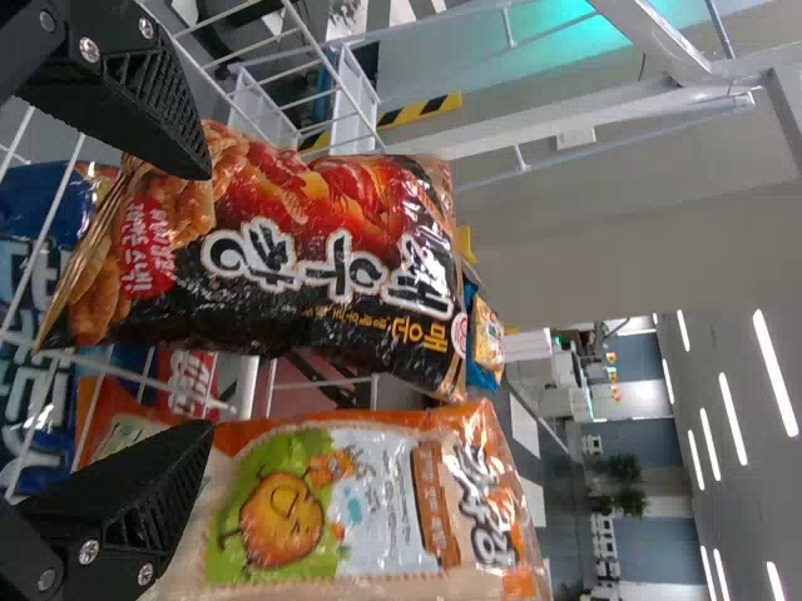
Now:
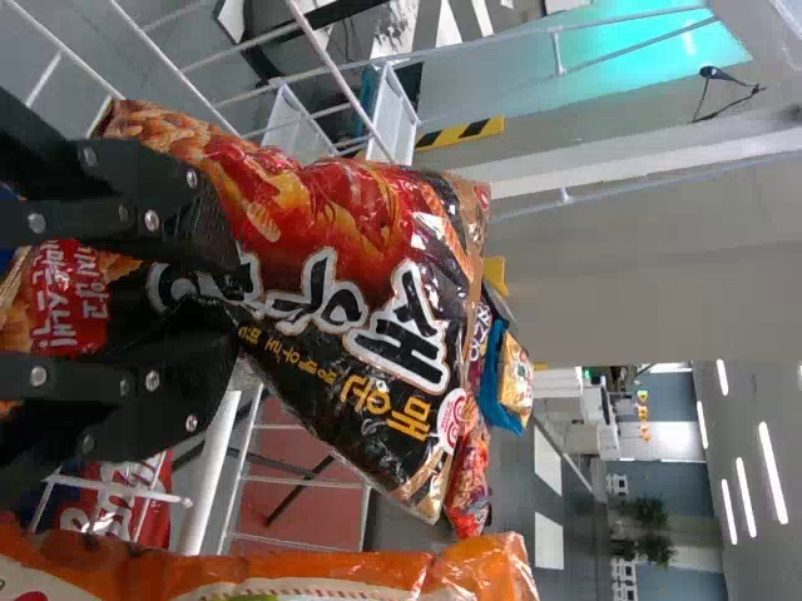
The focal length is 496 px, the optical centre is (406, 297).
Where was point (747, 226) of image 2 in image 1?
[689, 183]
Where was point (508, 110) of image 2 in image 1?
[464, 86]
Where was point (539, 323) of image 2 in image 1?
[506, 288]
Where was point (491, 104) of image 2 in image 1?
[448, 80]
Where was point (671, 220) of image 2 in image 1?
[621, 182]
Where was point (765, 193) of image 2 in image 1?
[703, 152]
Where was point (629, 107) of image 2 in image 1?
[578, 76]
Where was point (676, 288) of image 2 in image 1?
[629, 245]
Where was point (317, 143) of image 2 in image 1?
[281, 127]
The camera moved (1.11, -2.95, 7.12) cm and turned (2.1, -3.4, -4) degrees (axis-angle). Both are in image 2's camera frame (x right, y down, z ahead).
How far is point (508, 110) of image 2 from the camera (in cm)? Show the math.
In image 1: (464, 86)
Lens distortion: small
Without the rotation = (464, 86) rotated by (-2.1, 3.4, 4) degrees = (507, 111)
Disparity in x = 507 - 508 = -1 px, too small to triangulate
Depth by eye ~ 183.0 cm
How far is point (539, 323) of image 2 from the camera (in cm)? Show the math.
In image 1: (506, 288)
Lens distortion: small
Without the rotation = (506, 288) rotated by (-2.1, 3.4, 4) degrees = (537, 314)
Disparity in y = 314 - 323 = -9 px, too small to triangulate
Depth by eye ~ 171.0 cm
